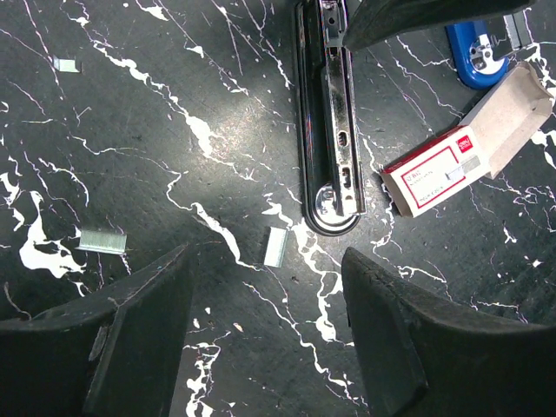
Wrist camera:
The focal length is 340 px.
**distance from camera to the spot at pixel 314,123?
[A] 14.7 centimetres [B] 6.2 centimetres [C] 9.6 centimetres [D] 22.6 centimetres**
D

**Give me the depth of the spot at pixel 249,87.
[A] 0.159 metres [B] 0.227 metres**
B

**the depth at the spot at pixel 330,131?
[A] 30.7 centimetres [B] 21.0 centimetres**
B

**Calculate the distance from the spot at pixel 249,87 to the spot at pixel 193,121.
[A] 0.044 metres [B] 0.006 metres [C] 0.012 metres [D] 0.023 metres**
A

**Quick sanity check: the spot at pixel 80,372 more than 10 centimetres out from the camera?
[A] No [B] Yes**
A

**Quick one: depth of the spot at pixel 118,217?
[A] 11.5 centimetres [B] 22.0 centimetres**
B

